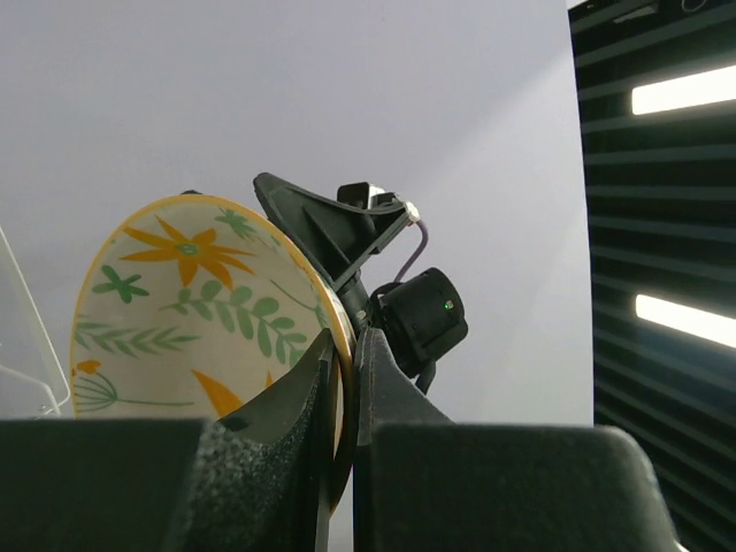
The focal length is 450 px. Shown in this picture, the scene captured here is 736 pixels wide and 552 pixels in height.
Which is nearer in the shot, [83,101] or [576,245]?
[83,101]

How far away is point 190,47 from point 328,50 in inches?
7.17

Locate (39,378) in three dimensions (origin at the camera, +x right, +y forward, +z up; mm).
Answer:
(-431, 577, -125)

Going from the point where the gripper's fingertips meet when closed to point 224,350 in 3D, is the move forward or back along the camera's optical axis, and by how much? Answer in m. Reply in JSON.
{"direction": "forward", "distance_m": 0.030}

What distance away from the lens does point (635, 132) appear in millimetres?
1972

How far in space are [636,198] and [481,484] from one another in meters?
2.347

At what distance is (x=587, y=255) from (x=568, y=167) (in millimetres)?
160

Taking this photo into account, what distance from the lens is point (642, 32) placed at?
188.8cm

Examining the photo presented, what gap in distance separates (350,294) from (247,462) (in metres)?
0.319

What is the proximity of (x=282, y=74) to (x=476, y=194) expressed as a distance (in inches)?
13.45

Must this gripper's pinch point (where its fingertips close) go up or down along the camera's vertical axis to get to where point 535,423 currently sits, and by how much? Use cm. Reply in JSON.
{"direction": "down", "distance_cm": 24.2}

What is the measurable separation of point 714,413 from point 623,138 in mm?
1234

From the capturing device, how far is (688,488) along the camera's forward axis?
82.88 inches

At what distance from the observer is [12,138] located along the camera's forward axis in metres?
0.536

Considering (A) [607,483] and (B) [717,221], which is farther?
(B) [717,221]

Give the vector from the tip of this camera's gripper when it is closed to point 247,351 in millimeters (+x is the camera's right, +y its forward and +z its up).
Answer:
(-41, 27, -9)

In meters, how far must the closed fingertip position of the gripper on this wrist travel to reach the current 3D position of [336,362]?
0.039

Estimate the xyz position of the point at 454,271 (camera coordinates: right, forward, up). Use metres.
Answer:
(0.133, 0.730, 0.016)

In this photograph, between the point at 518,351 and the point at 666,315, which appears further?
the point at 666,315

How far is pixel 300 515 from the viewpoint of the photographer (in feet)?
0.204

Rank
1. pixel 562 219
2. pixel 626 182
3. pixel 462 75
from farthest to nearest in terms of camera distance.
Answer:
pixel 626 182
pixel 562 219
pixel 462 75

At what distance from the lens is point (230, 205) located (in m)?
0.138

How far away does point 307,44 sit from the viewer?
2.027ft

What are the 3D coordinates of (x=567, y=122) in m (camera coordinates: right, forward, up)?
(0.326, 0.747, 0.266)

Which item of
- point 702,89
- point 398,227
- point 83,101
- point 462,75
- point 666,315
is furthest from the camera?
point 666,315

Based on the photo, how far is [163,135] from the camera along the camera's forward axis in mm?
587

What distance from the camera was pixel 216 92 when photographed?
0.597m
